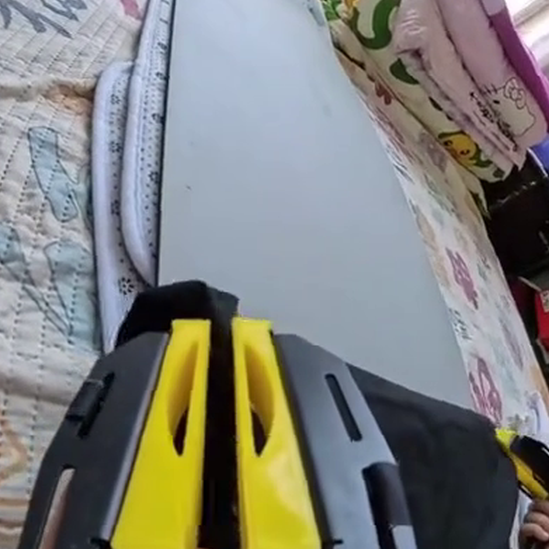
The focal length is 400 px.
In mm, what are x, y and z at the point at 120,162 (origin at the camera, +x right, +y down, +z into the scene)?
(-101, -77, 246)

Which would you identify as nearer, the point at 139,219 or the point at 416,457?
the point at 139,219

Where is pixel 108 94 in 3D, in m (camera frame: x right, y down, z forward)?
(-0.124, -0.142, 0.272)

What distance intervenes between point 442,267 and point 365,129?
0.924 feet

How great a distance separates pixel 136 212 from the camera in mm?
225

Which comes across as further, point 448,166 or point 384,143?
point 448,166

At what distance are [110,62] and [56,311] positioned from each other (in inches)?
9.56

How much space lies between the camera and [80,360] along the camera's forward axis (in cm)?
17.1

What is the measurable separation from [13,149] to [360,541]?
0.252m

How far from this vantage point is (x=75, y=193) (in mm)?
217

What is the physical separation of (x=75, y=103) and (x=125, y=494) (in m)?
0.283

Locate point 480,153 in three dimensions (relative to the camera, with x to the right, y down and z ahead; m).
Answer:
(0.758, -0.446, 1.322)

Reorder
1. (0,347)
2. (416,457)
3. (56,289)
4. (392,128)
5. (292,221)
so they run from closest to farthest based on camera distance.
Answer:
(0,347), (56,289), (416,457), (292,221), (392,128)

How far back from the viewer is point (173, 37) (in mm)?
358

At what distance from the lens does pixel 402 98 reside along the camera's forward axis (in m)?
1.159

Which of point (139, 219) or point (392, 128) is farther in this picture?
point (392, 128)

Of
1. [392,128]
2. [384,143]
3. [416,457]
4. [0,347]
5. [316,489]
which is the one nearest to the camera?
[316,489]

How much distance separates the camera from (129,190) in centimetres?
23.0

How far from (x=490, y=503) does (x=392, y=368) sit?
20.9 centimetres

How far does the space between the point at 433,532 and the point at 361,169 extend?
0.453m

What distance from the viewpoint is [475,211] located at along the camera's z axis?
137.7 cm

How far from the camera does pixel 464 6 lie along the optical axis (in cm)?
92.5

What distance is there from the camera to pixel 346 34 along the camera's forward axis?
102.8cm
